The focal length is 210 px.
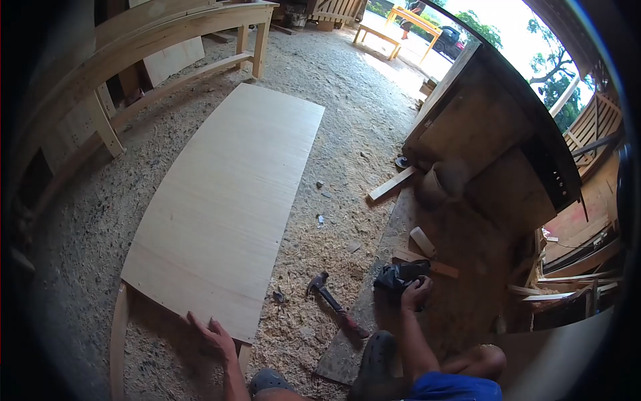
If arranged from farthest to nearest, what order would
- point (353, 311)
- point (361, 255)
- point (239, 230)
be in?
point (361, 255), point (353, 311), point (239, 230)

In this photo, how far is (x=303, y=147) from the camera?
81.6cm

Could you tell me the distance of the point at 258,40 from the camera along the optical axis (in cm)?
85.9

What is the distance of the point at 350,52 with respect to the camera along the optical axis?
5.740ft

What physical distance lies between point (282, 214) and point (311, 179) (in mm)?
245

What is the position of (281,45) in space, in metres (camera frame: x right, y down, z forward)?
(-0.342, -1.327, 1.413)

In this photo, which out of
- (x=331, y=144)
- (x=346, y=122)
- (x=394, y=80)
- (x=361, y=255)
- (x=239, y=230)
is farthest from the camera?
(x=394, y=80)

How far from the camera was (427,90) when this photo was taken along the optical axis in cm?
146.8

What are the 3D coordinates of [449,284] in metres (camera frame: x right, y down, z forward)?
(0.617, 0.418, 0.774)

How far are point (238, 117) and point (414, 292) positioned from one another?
94.1cm

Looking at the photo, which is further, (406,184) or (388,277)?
(406,184)

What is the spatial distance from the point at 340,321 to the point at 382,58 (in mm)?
2664

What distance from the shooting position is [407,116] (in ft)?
4.398

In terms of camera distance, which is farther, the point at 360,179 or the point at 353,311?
the point at 360,179

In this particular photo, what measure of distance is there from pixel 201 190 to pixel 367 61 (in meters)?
2.018

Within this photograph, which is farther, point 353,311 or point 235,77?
point 235,77

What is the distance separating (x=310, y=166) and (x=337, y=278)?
474mm

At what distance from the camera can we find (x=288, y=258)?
67.1 centimetres

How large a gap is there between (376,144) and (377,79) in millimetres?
892

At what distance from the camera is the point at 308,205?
79.1 cm

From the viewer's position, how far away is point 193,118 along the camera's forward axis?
81.0cm

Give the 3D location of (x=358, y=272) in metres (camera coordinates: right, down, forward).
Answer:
(0.141, 0.278, 0.713)

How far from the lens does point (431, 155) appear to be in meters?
1.016
